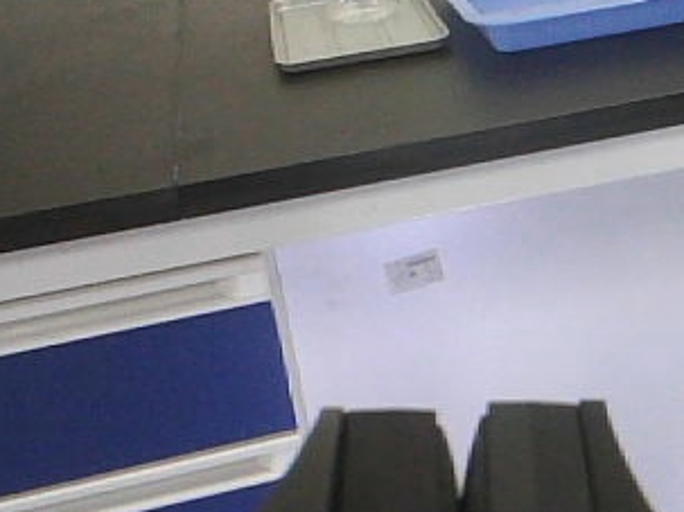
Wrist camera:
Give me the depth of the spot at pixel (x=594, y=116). ~28.6 inches
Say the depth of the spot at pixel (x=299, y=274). ~45.7 inches
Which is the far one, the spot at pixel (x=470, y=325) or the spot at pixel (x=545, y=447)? The spot at pixel (x=470, y=325)
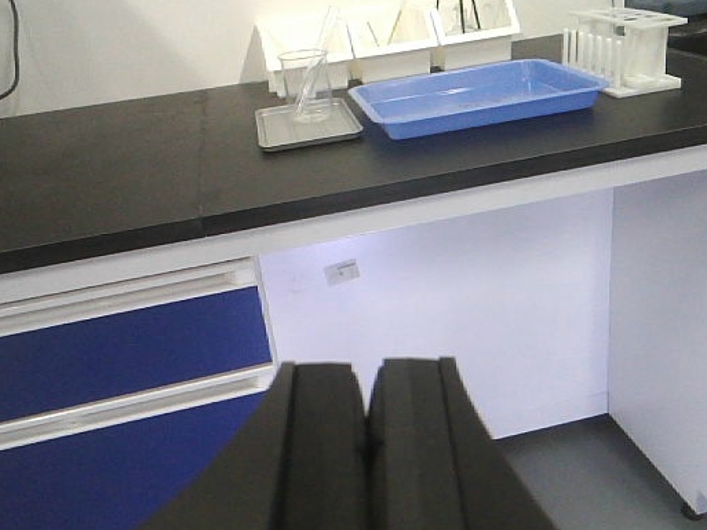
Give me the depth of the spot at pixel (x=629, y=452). ~53.8 inches
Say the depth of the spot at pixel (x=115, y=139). ~42.1 inches
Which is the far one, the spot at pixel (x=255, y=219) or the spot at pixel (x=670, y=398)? The spot at pixel (x=670, y=398)
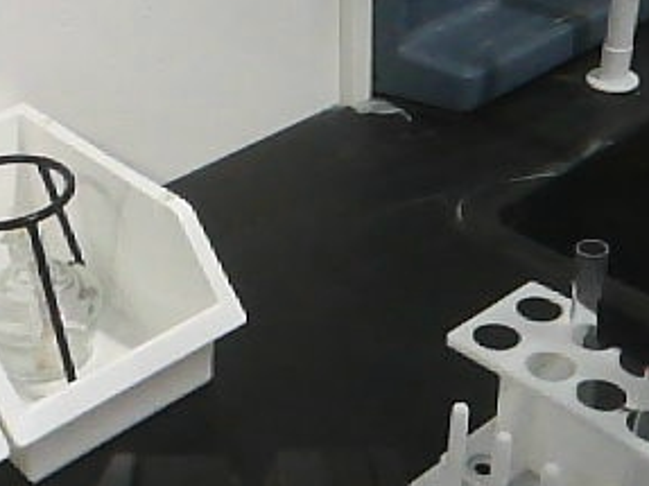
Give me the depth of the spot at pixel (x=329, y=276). ~30.8 inches
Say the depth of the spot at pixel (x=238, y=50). ~35.1 inches
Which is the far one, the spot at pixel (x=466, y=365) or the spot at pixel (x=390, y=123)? The spot at pixel (x=390, y=123)
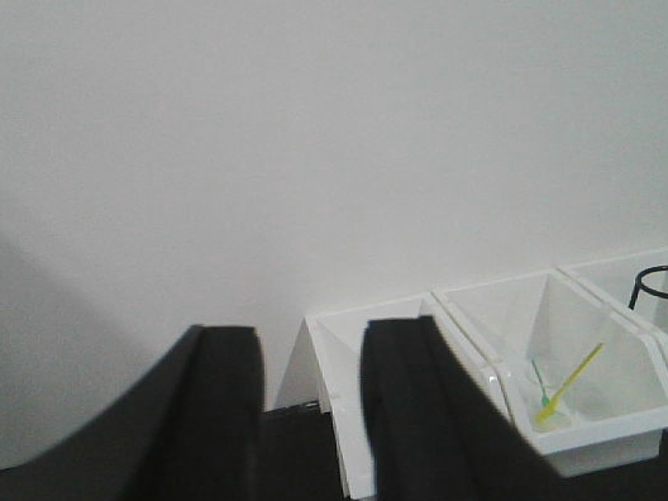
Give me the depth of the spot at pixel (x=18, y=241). ~25.8 inches
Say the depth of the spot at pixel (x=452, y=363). ~4.0 inches
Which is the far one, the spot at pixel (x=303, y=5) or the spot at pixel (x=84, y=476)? The spot at pixel (x=303, y=5)
